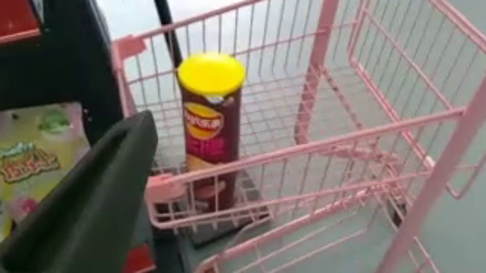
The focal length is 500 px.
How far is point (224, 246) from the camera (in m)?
1.28
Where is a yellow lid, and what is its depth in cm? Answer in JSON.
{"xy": [211, 70], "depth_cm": 52.8}
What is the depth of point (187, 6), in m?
2.19
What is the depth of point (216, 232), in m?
1.28
